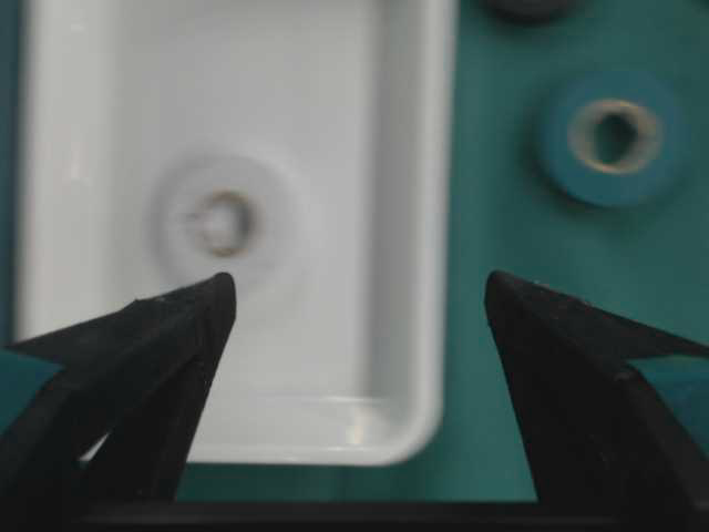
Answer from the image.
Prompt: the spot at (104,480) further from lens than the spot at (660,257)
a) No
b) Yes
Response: a

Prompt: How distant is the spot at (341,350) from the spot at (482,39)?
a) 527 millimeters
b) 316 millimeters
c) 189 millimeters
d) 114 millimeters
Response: c

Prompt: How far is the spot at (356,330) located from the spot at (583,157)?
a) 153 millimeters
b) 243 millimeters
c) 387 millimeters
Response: a

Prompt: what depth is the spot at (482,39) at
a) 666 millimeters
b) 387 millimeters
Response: b

